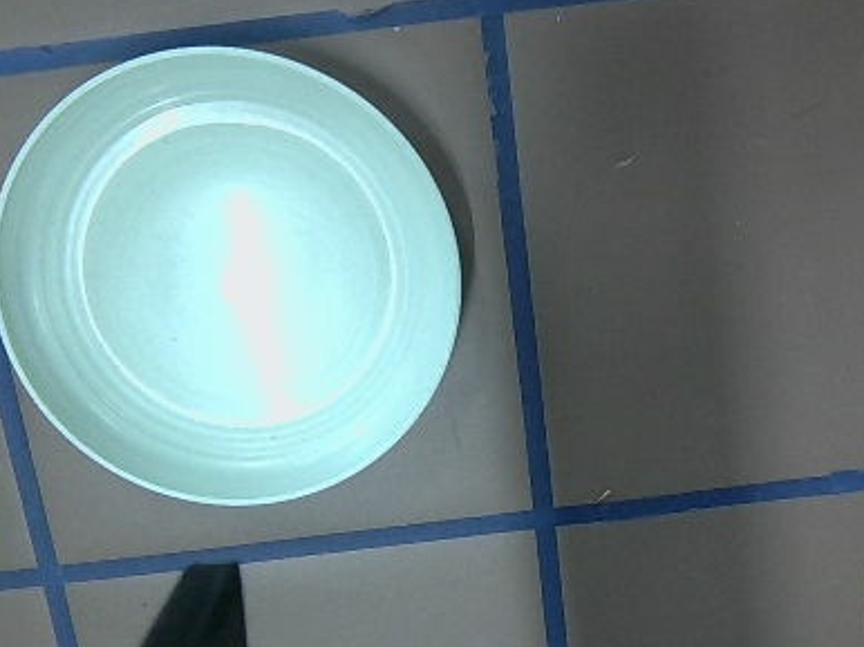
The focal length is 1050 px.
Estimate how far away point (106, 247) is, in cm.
45.4
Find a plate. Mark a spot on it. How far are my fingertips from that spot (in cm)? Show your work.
Where the fingertips would meet: at (555, 580), depth ~ 15.9 cm
Plate: at (227, 249), depth ~ 45.7 cm
Ahead = object depth - fingertip depth = 45.7 - 15.9 = 29.8 cm
Right of the fingertips ~ -12.2 cm
Down from the fingertips ~ -7.2 cm
Distance = sqrt(ahead**2 + right**2 + down**2) = sqrt(29.8**2 + (-12.2)**2 + (-7.2)**2) = 33.0 cm
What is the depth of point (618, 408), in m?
0.48
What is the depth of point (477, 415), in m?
0.48
